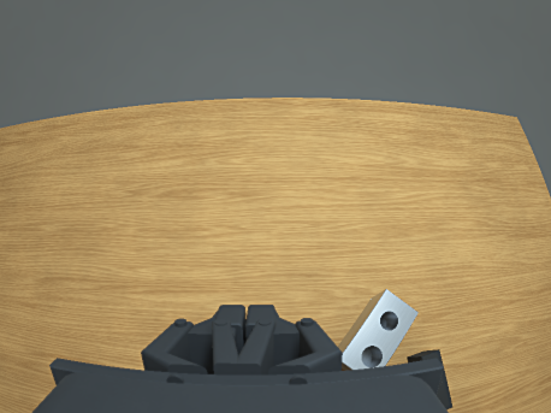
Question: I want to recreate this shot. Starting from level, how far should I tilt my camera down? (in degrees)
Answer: About 64 deg.

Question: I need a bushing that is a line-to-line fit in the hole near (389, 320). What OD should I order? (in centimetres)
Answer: About 1.9 cm.

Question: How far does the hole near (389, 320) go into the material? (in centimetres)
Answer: About 3.3 cm.

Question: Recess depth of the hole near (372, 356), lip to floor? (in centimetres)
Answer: About 3.3 cm.

